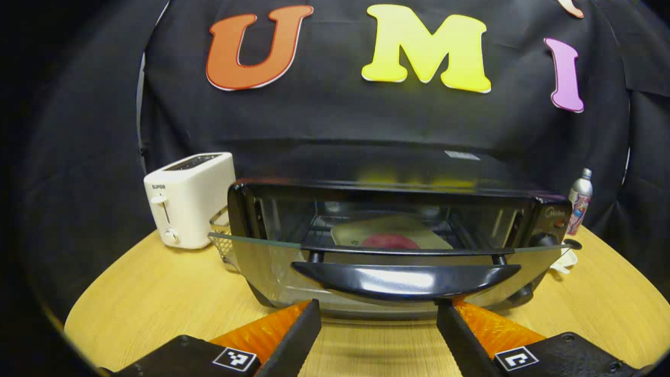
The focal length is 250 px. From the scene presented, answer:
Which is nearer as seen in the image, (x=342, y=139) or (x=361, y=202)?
(x=361, y=202)

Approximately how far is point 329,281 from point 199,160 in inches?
16.94

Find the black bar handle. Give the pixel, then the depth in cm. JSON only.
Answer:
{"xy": [404, 279], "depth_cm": 11.0}

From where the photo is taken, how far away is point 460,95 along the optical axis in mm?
466

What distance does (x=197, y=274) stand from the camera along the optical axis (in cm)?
31.3

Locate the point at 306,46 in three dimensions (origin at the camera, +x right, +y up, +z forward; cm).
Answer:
(-8.6, 38.4, 48.9)

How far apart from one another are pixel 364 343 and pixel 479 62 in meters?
0.667

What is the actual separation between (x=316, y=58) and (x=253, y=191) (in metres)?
0.462

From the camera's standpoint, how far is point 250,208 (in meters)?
0.190

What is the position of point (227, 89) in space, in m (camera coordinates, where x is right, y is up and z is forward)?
(-0.286, 0.282, 0.530)

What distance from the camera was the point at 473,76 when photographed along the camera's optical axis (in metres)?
0.449

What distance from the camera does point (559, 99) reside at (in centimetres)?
40.0

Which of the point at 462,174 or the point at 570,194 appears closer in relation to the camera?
the point at 462,174

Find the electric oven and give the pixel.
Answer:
(392, 226)

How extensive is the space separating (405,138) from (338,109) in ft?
0.544

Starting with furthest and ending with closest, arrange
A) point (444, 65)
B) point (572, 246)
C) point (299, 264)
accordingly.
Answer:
point (444, 65)
point (572, 246)
point (299, 264)

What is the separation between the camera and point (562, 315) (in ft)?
0.545

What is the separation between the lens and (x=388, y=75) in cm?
48.1

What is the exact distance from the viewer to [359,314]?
0.221 meters
